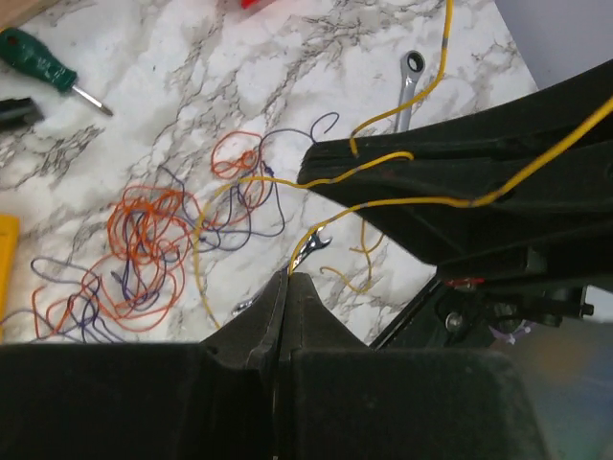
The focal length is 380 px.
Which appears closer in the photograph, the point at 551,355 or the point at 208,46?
the point at 208,46

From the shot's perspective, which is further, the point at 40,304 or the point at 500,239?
the point at 40,304

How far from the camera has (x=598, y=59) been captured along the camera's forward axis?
0.527 meters

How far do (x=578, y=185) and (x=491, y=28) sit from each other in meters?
0.566

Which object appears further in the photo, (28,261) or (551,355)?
(551,355)

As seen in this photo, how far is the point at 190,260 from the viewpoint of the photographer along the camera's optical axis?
0.392 metres

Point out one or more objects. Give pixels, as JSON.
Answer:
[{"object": "yellow cable", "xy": [421, 201]}]

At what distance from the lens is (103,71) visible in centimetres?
36.0

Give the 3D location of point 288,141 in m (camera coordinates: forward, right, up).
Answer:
(0.432, -0.023, 0.107)

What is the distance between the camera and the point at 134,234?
370 mm

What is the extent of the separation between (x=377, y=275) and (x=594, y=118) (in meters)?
0.379

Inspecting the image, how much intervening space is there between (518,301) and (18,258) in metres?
0.537

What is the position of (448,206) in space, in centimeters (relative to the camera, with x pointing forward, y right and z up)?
(15.4, 5.7, 1.1)

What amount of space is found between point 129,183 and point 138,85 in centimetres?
9.8

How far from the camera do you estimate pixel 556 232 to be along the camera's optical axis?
0.409ft

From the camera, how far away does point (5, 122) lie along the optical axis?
31.6cm

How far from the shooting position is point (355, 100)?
46.5cm

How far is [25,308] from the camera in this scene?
1.105 ft
